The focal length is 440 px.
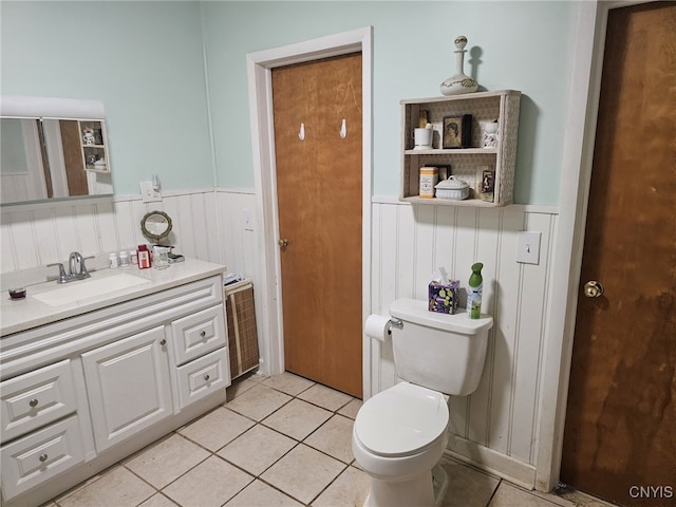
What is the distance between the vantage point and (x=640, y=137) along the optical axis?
1.53 meters

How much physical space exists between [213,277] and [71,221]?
764 mm

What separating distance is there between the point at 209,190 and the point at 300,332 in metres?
1.10

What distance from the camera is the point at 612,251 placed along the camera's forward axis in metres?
1.65

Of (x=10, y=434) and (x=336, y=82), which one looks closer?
(x=10, y=434)

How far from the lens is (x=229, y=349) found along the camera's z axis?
2.69 metres

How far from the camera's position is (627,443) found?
5.74ft

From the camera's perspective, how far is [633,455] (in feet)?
5.74

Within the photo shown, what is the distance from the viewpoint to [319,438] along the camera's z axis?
2.25 metres

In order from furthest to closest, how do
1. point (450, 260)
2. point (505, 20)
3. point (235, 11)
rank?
1. point (235, 11)
2. point (450, 260)
3. point (505, 20)

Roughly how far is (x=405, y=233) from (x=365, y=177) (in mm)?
341

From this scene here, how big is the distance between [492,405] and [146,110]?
2.39 metres

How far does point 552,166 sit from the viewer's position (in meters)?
1.65

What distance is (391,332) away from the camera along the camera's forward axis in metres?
2.04

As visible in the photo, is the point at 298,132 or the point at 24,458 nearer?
the point at 24,458

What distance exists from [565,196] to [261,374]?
2135 millimetres

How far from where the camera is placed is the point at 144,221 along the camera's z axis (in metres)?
2.50

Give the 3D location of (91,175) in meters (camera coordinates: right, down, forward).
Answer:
(-1.28, -0.40, 2.27)

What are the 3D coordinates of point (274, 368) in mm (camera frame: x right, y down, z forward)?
(-423, 758, 2881)

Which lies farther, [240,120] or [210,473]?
[240,120]

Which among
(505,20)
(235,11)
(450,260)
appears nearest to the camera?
(505,20)

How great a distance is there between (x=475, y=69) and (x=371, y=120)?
0.53 metres

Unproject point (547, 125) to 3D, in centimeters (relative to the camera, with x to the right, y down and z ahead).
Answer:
(79, -48, 164)
